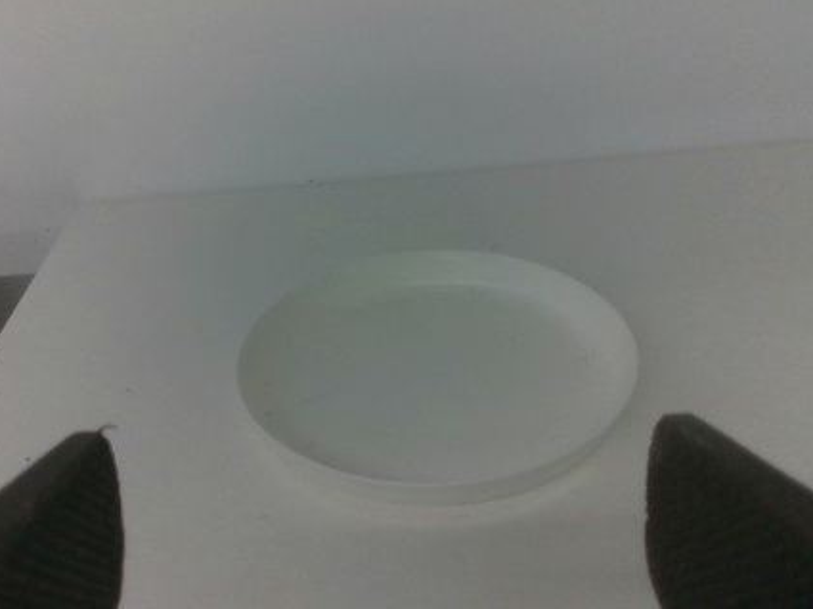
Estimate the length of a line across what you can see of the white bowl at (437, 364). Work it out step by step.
True size ≈ 18.1 cm
Edge pixels: (243, 346), (632, 391)
Size in the image = sqrt((632 - 243)^2 + (391 - 346)^2) = 392 px
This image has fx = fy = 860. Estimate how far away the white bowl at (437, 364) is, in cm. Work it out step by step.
Depth = focal length * true size / size in the image = 860 * 18.1 / 392 = 39.7 cm
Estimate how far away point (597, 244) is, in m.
0.52
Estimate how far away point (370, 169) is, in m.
0.63
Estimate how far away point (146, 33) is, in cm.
57.7
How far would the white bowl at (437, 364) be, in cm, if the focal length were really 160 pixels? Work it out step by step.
Depth = focal length * true size / size in the image = 160 * 18.1 / 392 = 7.4 cm
